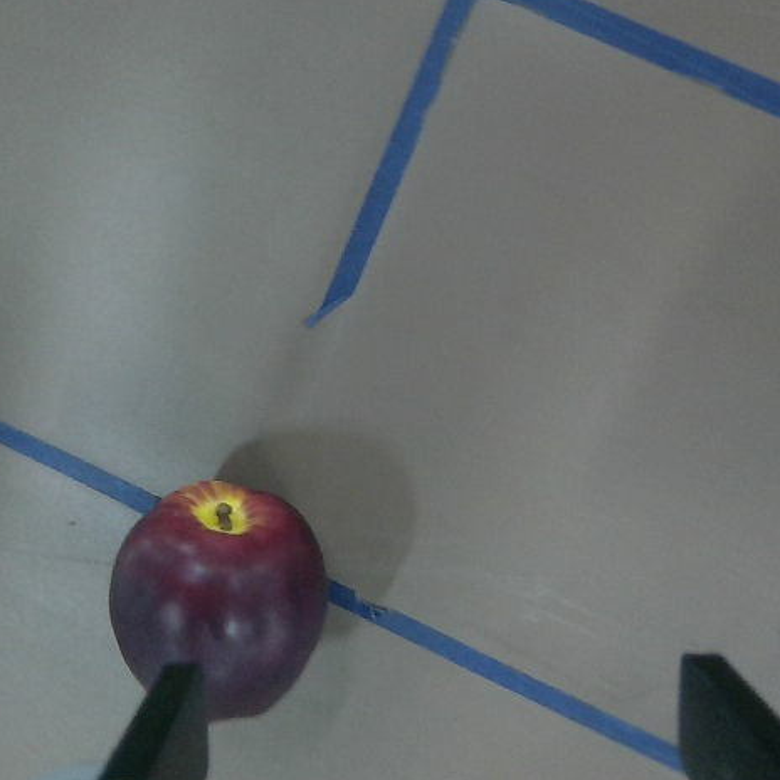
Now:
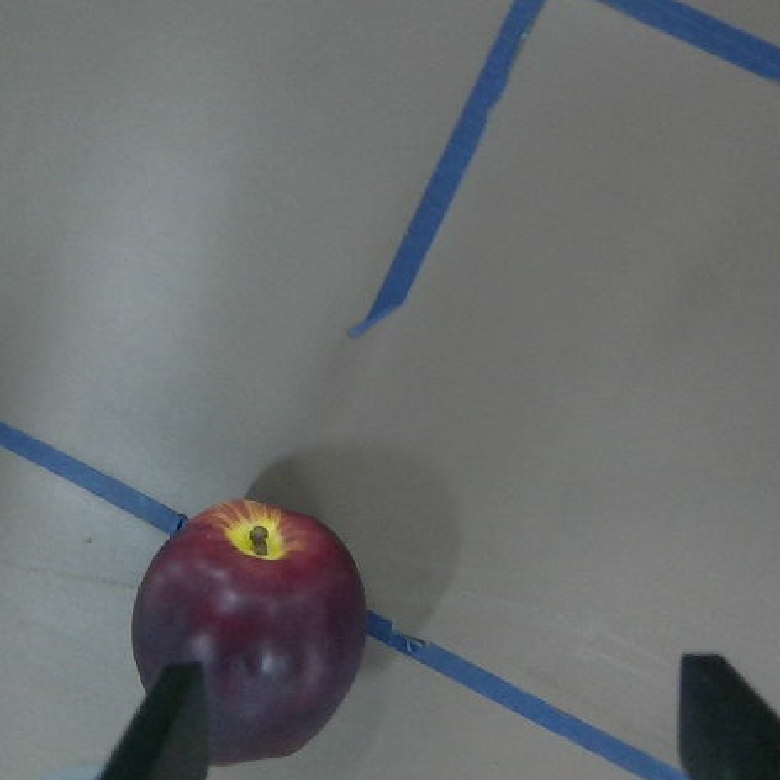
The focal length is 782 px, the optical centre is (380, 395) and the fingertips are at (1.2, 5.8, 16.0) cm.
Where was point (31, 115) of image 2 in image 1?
[1, 126]
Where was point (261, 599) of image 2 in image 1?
[225, 570]
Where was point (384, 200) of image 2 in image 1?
[331, 198]
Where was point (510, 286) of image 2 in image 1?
[452, 276]
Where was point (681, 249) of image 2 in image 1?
[611, 238]
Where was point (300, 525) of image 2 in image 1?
[262, 502]
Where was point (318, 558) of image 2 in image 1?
[278, 532]
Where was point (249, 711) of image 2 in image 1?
[217, 672]
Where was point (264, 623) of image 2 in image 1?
[228, 591]
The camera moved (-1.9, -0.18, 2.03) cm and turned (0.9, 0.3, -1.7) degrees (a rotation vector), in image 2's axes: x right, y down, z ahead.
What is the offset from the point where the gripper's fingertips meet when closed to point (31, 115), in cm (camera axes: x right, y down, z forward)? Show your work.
Match in image 1: (1, 126)
Lens distortion: small
With the camera's turn undone = (1, 126) rotated by (-0.9, -0.3, 1.7) degrees = (6, 128)
Disparity in x = 6 − 31 = -25 px
Pixels from centre = 6 − 380 = -374 px
Depth = (focal length × move right − pixels from centre × move ahead) / disparity = (782 × (-1.9) − (-374) × 2.03) / (-25) = (-1485.8 − (-759.22)) / (-25) = -726.58 / (-25) = 29.1 cm
Right of the camera = (x − centre x) × depth / focal length = (31 − 380) × 29.1 / 782 = -13.0 cm
Down from the camera = (y − centre y) × depth / focal length = (115 − 395) × 29.1 / 782 = -10.4 cm
Offset = (right, down, depth) − fingertips = (-13.0, -10.4, 29.1) − (1.2, 5.8, 16.0) = (-14.2, -16.2, 13.1) cm
Would closing now pinch that exact spot? no
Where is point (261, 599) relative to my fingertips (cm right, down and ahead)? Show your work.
Match in image 1: (225, 570)
Lens distortion: small
With the camera's turn undone = (225, 570) rotated by (-0.9, -0.3, 1.7) degrees = (215, 578)
Disparity in x = 215 − 261 = -46 px
Pixels from centre = 215 − 380 = -165 px
Depth = (focal length × move right − pixels from centre × move ahead) / disparity = (782 × (-1.9) − (-165) × 2.03) / (-46) = (-1485.8 − (-334.95)) / (-46) = -1150.85 / (-46) = 25.0 cm
Right of the camera = (x − centre x) × depth / focal length = (261 − 380) × 25.0 / 782 = -3.8 cm
Down from the camera = (y − centre y) × depth / focal length = (599 − 395) × 25.0 / 782 = 6.5 cm
Offset = (right, down, depth) − fingertips = (-3.8, 6.5, 25.0) − (1.2, 5.8, 16.0) = (-5.0, 0.7, 9.0) cm
Would closing now pinch that exact spot? no
